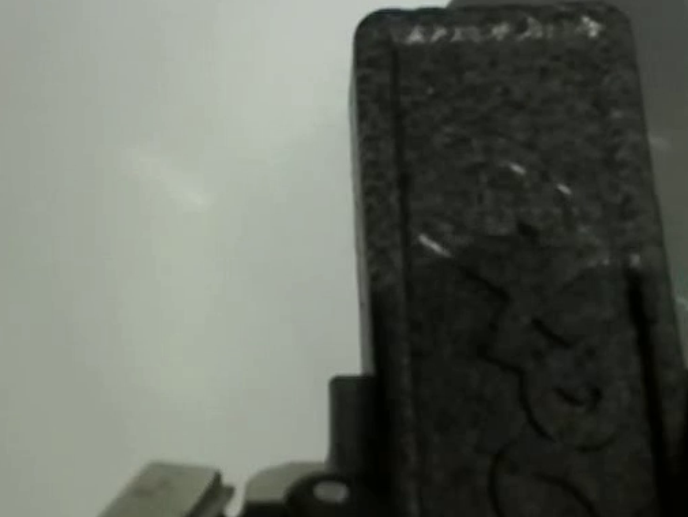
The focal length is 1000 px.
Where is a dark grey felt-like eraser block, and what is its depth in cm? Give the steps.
Location: (517, 291)
Edges: (367, 316), (670, 296)
Size in pixels = √((670 − 367)² + (316 − 296)²) = 304 px
Actual size ≈ 4.8 cm
Depth = focal length × actual size / size in pixels = 1000 × 4.8 / 304 = 15.8 cm
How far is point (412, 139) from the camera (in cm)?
16.2
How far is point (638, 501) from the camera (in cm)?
14.5
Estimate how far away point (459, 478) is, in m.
0.14
